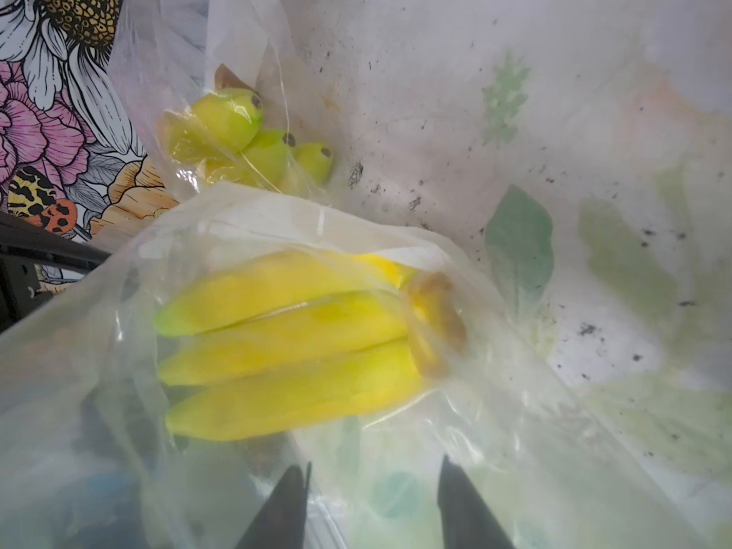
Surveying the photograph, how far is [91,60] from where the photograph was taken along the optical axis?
16.92 inches

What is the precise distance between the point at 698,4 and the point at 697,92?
0.078 ft

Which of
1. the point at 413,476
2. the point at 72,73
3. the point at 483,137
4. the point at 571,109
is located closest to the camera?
the point at 571,109

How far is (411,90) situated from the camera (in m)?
0.191

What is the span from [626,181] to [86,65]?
1.859 feet

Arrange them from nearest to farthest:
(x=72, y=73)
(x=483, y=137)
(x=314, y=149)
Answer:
(x=483, y=137) < (x=314, y=149) < (x=72, y=73)

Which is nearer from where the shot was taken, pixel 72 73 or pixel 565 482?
pixel 565 482

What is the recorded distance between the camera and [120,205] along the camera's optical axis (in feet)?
1.712

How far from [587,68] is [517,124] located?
0.029m

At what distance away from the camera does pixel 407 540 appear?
0.218m

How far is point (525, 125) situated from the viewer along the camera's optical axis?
14.4 centimetres

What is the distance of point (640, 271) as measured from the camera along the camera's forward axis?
117 millimetres

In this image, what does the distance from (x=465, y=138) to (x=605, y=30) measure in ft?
0.201

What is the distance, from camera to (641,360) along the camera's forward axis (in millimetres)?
118

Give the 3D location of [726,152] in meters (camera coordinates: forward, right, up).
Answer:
(0.100, 0.106, 0.033)

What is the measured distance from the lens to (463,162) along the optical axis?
169 mm

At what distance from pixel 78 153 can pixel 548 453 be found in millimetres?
600

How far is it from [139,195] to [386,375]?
525 millimetres

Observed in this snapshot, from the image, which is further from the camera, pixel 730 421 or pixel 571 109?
pixel 571 109

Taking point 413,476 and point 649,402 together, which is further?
point 413,476

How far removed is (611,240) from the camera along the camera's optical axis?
12.3cm

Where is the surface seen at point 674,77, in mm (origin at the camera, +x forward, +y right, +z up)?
(108, 97, 57)

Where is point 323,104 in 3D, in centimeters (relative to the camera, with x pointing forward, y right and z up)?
(25.8, -3.1, 11.6)
